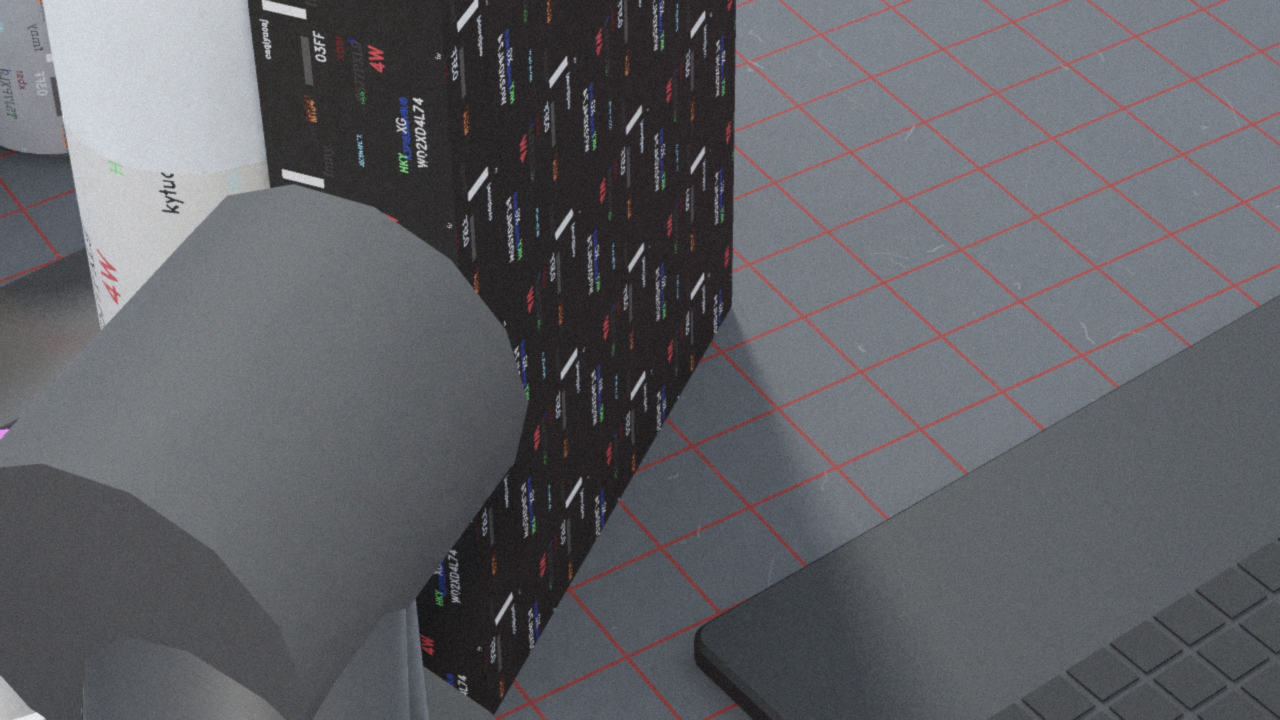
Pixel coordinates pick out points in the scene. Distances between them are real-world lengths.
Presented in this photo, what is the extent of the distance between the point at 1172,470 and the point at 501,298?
27.0 cm

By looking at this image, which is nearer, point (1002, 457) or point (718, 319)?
point (1002, 457)

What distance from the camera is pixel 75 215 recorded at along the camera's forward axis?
43.08 inches

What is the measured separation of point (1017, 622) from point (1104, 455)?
85 millimetres

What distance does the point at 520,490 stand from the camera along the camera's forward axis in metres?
0.87

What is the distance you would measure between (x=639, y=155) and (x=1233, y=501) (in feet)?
0.76

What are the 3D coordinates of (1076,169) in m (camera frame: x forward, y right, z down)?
(1.109, 0.168, -0.073)

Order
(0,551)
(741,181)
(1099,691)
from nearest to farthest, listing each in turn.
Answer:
(0,551) < (1099,691) < (741,181)

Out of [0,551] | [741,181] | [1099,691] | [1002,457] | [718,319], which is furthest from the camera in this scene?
[741,181]

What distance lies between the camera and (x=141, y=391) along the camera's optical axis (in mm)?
570

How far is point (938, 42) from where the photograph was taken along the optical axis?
1.17m

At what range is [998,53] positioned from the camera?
45.94 inches

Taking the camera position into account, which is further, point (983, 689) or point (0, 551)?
point (983, 689)

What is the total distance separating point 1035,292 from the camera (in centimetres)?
105.4

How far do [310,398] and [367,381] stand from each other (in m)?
0.01

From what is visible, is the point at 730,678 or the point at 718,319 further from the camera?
the point at 718,319

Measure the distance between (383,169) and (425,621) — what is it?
0.571 feet

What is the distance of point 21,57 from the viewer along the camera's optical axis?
108.3 cm

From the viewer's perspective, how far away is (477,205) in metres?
0.78

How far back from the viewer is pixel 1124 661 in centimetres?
90.1

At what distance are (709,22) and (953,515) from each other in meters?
0.18

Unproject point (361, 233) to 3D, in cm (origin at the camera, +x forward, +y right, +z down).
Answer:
(60.7, -5.9, -2.7)

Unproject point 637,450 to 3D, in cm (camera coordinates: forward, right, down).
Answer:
(97.9, -0.1, 3.1)
